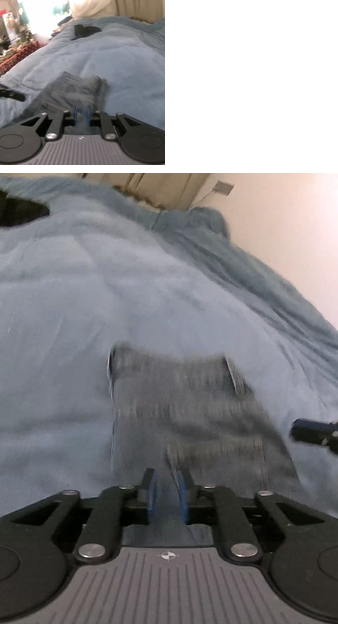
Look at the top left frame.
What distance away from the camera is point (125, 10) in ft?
3.83

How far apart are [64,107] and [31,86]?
238 millimetres

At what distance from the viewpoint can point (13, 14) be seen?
178.1 centimetres

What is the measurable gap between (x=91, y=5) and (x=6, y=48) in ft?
7.58

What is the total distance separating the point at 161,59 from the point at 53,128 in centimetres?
40.3

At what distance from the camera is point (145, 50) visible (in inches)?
13.55

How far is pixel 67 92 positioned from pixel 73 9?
5.825 ft

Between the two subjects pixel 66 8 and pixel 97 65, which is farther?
pixel 66 8

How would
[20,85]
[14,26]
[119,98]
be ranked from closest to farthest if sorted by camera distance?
[119,98] → [20,85] → [14,26]

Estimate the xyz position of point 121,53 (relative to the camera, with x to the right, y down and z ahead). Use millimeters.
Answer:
(159, -118, 375)

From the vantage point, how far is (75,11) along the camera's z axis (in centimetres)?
145.1

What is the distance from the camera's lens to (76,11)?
1442mm

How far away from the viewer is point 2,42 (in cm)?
183.4

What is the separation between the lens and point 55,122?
7.7 centimetres

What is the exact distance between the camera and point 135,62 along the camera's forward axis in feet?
0.96

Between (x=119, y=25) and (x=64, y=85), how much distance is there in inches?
41.18

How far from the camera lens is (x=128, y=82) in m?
0.24

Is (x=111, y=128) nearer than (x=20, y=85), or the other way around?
(x=111, y=128)

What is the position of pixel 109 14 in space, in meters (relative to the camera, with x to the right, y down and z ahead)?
(0.445, -1.099, 1.316)

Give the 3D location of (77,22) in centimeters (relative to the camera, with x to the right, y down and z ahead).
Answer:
(-7.3, -87.6, 129.0)

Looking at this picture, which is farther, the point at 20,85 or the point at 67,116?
the point at 20,85

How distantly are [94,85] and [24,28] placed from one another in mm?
2800

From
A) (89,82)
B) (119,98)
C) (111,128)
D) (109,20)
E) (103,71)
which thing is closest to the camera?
(111,128)
